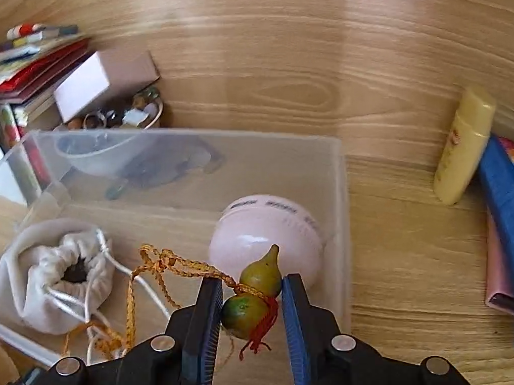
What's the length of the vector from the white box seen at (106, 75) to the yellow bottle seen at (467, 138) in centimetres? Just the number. 28.2
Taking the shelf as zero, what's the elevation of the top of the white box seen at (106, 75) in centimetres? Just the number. 11.7
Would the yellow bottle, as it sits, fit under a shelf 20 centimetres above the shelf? yes
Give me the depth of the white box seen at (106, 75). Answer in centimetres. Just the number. 21.3
